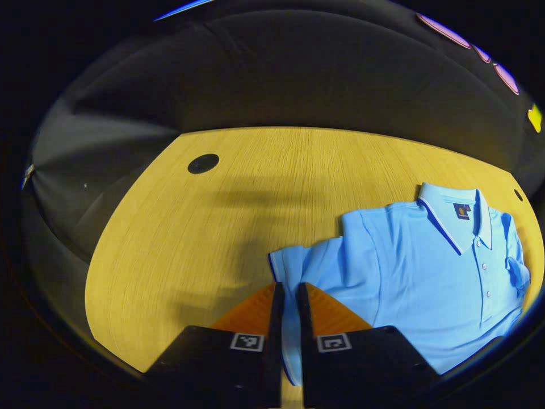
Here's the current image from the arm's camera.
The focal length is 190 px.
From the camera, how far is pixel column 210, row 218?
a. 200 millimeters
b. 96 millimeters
a.
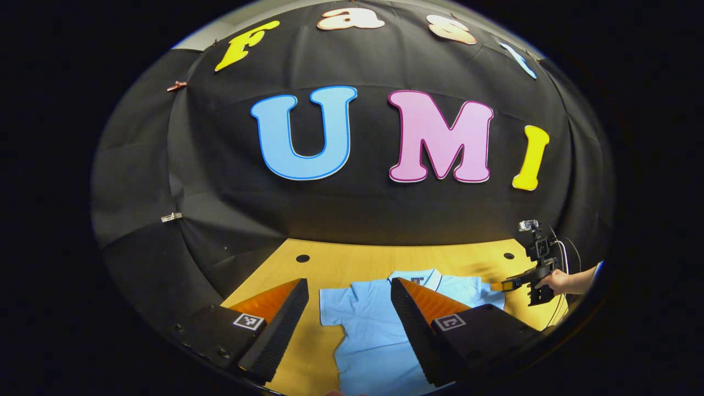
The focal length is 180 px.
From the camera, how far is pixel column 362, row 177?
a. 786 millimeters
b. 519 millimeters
b.
